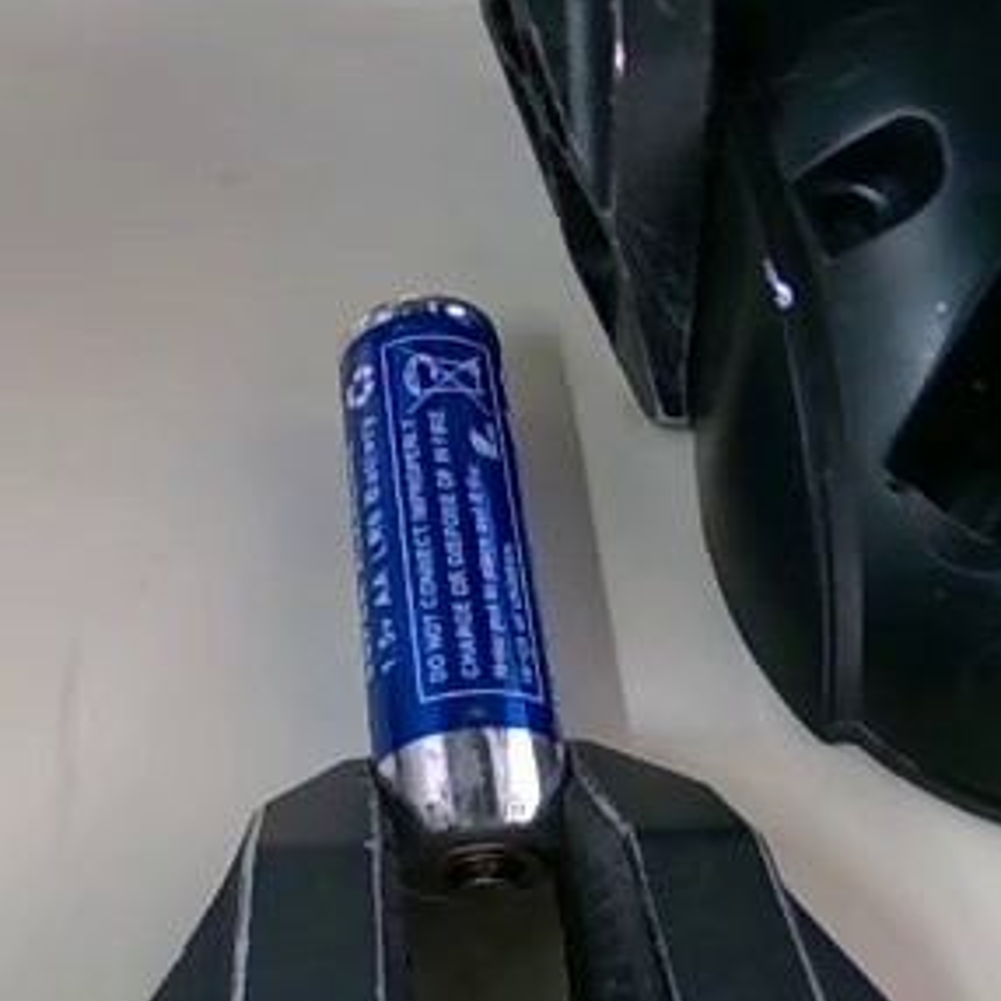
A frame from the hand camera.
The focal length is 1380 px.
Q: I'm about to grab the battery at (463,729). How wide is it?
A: 13 mm
